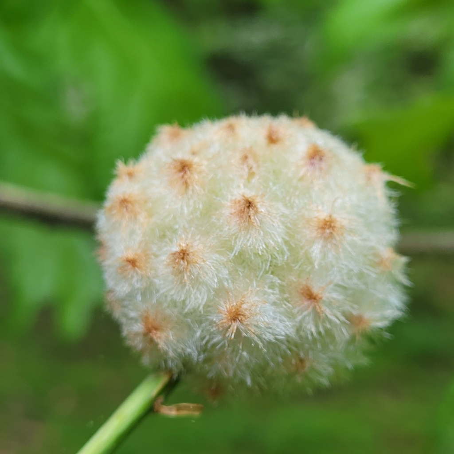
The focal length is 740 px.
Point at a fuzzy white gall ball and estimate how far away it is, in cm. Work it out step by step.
Pixel: (251, 252)
Edges: (99, 233), (403, 272)
Apparent span = sqrt((403 - 99)^2 + (272 - 233)^2) = 306 px
Real span ≈ 3.9 cm
Depth = focal length * real span / apparent span = 740 * 3.9 / 306 = 9.4 cm
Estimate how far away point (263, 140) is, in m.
0.099
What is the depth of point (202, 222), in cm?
9.2
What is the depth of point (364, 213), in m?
0.098
